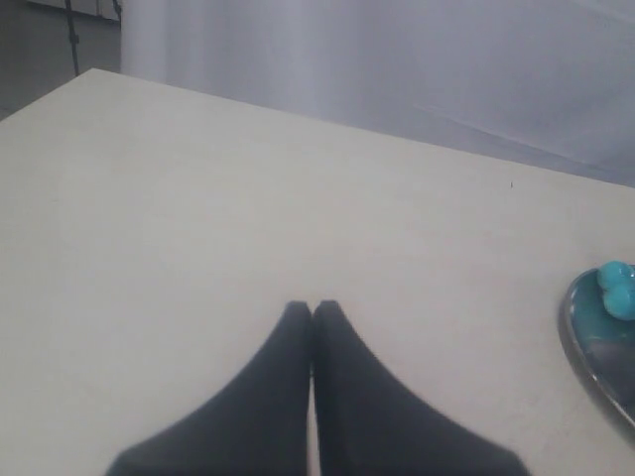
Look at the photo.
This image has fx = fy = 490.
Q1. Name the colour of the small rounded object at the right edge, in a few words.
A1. Bright turquoise blue.

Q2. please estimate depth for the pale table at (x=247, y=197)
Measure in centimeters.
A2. 48.4 centimetres

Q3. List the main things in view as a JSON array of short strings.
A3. ["table", "white backdrop", "dark gripper fingers", "round dish-like object", "rounded object on the dish-like object"]

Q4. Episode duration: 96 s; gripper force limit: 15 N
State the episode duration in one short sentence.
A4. The episode duration is 96 s.

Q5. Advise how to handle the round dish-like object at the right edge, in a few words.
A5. Grip its rim and keep it level.

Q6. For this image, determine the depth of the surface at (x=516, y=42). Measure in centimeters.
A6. 89.9 centimetres

